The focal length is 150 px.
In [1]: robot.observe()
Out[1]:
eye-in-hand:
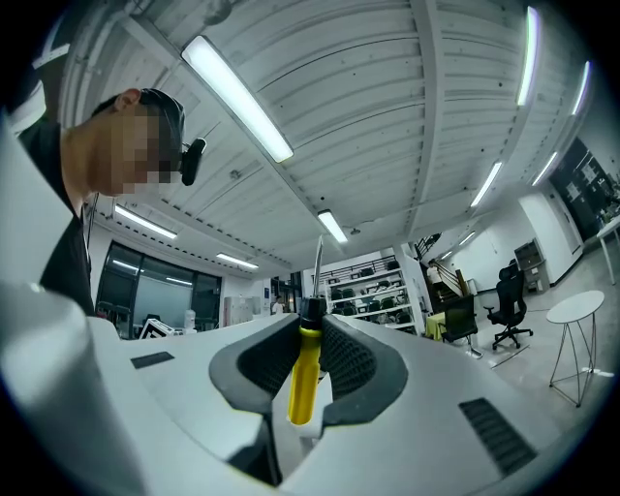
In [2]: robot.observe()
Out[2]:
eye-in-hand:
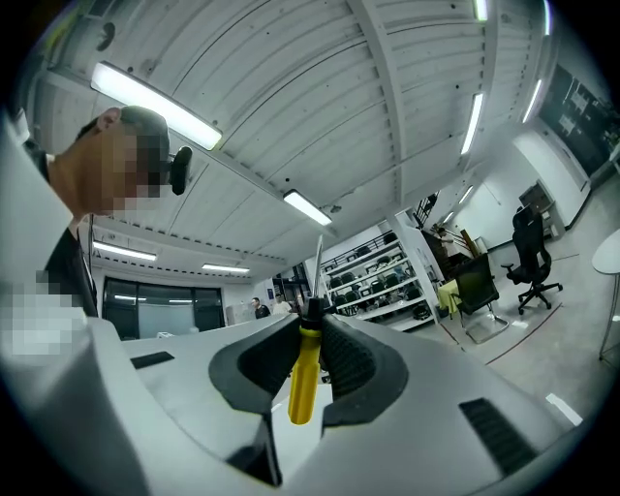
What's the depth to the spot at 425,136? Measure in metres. Estimated at 1.77 m.
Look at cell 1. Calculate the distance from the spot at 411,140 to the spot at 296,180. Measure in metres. It comes to 1.67 m.
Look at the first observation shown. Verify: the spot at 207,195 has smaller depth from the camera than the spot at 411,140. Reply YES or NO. NO
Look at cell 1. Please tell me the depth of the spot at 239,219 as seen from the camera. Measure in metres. That's 2.64 m.
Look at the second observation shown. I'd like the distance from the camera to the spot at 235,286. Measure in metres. Approximately 5.29 m.
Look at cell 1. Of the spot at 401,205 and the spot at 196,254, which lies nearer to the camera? The nearer one is the spot at 401,205.
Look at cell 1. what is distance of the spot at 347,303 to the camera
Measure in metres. Looks like 3.75 m.
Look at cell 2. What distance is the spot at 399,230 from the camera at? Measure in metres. It's 3.18 m away.
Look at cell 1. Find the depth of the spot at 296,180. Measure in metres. It's 2.00 m away.
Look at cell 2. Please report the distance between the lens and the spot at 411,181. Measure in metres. 2.85 m, roughly.
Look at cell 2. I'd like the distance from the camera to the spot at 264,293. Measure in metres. 6.32 m.
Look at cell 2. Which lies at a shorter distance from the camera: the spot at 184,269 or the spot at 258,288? Closer: the spot at 184,269
